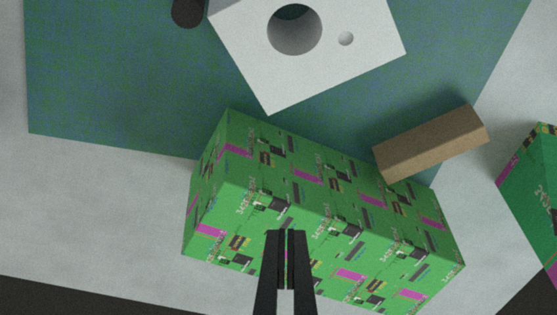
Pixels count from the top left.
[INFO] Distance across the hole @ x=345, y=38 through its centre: 0.4 in
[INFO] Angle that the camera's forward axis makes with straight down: 38 deg
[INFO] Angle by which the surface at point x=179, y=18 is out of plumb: 90 deg
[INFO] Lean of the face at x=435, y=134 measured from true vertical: 0 deg
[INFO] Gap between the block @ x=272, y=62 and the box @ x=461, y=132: 4.0 in
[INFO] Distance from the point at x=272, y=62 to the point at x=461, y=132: 6.6 in
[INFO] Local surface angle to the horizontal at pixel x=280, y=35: 90 deg
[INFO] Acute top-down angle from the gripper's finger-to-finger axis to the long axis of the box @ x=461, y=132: 29 deg
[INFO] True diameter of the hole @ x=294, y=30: 1.4 in
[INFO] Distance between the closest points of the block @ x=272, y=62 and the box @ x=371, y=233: 1.5 in
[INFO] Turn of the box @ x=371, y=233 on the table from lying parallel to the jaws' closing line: 27 deg
